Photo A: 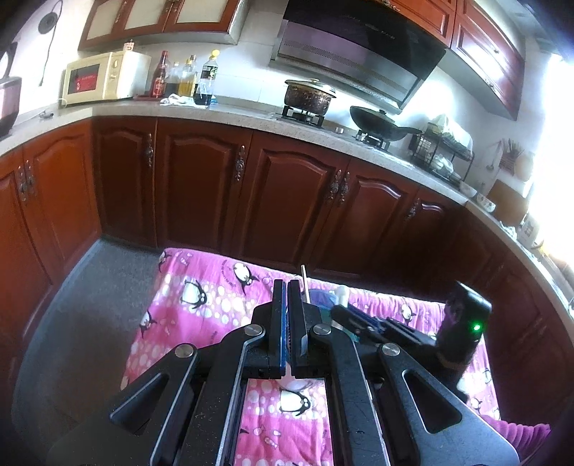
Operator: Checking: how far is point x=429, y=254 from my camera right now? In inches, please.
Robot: 45.5 inches
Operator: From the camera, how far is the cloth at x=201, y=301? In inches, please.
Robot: 14.1 inches
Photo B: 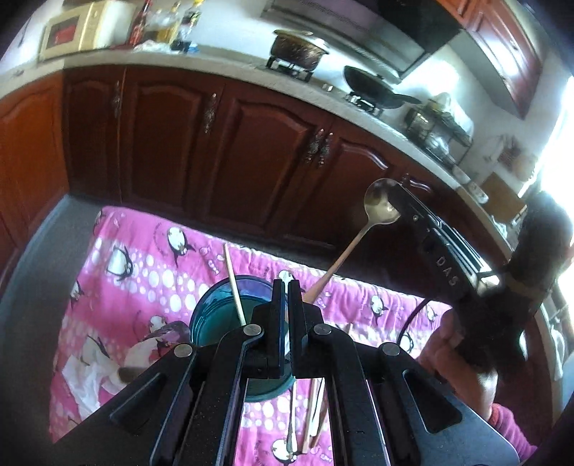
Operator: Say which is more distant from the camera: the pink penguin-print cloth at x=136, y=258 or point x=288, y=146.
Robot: Point x=288, y=146
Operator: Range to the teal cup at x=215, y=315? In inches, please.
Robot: 8.4 inches
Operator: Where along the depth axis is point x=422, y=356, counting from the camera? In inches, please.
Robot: 5.3 inches
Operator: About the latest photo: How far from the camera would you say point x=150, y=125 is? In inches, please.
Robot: 25.6 inches
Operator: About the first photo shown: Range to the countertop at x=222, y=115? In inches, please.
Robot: 27.7 inches
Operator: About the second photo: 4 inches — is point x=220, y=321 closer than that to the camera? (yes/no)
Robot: No
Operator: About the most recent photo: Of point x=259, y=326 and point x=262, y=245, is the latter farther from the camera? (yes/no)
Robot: Yes
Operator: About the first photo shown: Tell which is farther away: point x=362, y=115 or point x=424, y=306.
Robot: Point x=362, y=115
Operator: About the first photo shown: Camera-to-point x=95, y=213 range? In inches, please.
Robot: 34.3 inches
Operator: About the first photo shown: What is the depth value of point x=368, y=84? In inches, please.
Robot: 40.9 inches
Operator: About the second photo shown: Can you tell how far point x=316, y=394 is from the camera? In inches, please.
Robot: 10.8 inches
